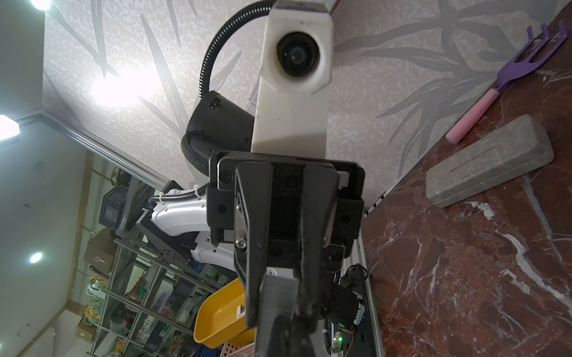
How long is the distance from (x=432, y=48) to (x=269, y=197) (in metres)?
0.603

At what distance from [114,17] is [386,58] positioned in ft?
2.152

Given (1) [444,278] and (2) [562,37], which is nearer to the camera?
(1) [444,278]

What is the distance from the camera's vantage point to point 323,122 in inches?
6.03

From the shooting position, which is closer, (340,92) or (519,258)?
(519,258)

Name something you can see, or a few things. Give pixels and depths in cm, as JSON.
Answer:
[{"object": "staple strip", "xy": [280, 294], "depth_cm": 8.9}]

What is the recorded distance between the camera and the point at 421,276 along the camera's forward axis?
398mm

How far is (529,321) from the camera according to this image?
253 millimetres

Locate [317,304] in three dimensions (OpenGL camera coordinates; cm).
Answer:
(1.1, -4.2, -8.8)

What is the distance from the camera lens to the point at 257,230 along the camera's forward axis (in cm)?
10.6

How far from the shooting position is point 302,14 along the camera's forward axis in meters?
0.115

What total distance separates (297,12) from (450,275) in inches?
15.27

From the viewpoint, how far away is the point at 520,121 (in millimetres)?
341

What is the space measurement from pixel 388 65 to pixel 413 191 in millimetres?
273

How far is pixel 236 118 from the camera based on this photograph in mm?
232

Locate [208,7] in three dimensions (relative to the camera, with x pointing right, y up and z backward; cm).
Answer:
(-17.5, 36.4, -57.8)

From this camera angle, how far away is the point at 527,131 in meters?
0.325
